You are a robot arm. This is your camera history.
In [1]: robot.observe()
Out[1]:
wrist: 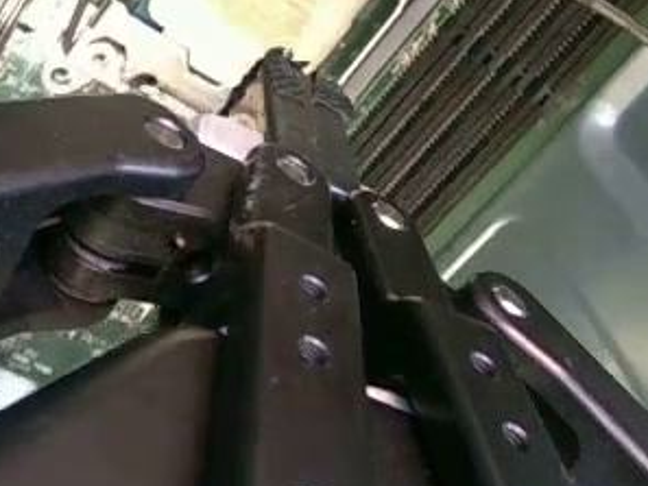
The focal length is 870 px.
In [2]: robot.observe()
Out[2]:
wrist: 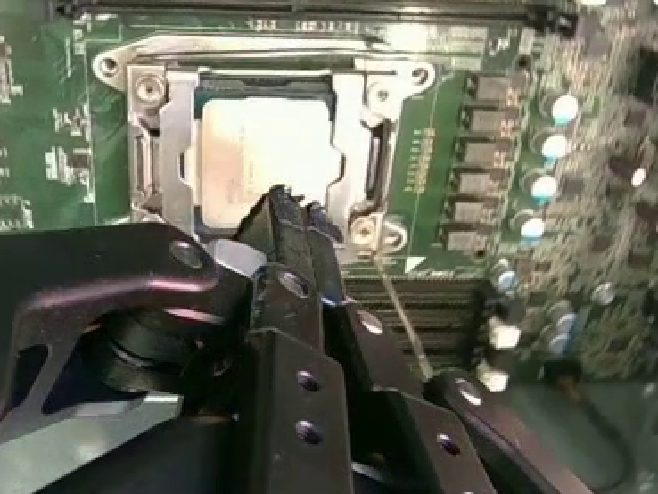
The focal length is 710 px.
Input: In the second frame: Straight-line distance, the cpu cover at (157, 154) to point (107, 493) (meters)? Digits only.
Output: 0.161
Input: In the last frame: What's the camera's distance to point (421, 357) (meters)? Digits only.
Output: 0.267
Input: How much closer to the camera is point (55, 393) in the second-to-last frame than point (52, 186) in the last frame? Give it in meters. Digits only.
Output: 0.147
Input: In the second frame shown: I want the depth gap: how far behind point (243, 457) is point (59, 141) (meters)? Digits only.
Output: 0.138
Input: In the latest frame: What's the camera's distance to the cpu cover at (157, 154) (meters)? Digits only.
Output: 0.215
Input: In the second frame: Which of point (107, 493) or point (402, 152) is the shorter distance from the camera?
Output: point (107, 493)
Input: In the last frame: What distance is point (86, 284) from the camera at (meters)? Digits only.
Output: 0.090
